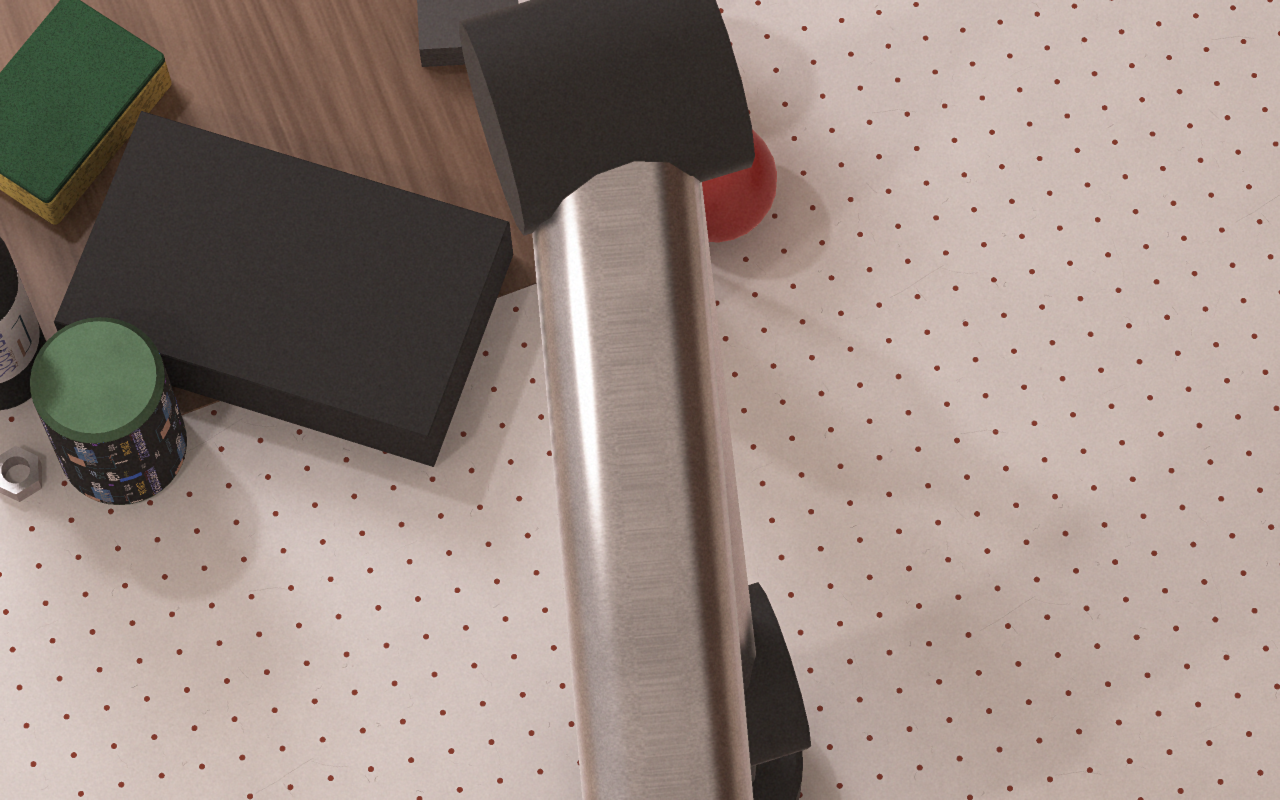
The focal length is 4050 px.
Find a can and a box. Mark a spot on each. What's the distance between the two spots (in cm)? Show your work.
Can: at (109, 410), depth ≈ 221.0 cm
Box: at (293, 285), depth ≈ 230.0 cm
Gap across the image ≈ 11.7 cm
Depth gap = 230.0 − 221.0 = 9.0 cm
Distance = √(gap across the image² + depth gap²) = √(11.7² + 9.0²) = 14.8 cm
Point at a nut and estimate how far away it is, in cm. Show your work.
Location: (26, 485)
Opposite edges: (21, 448), (21, 501)
Size in the image = 501 − 448 = 53 px
True size ≈ 3.1 cm
Depth = focal length × true size / size in the image = 4050 × 3.1 / 53 = 236.9 cm
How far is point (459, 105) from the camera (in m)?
2.39
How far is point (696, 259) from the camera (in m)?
1.65
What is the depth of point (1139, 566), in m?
2.29
